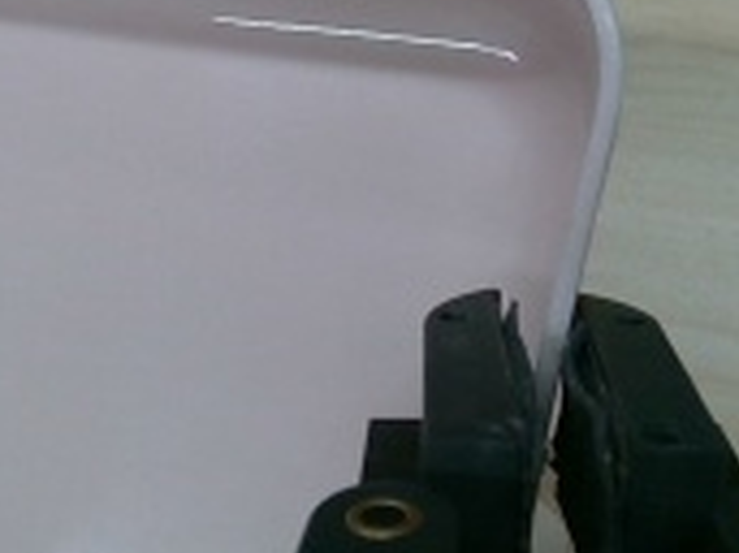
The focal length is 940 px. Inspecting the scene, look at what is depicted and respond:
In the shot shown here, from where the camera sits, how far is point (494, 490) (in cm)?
7.8

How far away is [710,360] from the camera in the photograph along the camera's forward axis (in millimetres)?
217

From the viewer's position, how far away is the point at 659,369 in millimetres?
88

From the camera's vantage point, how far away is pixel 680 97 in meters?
0.24

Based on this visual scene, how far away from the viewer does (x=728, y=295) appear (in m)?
0.22

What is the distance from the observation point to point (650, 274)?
8.94 inches

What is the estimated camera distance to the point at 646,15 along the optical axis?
0.811 ft

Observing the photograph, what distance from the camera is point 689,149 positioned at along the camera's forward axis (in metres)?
0.23

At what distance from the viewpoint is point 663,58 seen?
24.2 centimetres

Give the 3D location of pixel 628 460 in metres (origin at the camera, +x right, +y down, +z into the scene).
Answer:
(0.021, 0.015, 0.075)
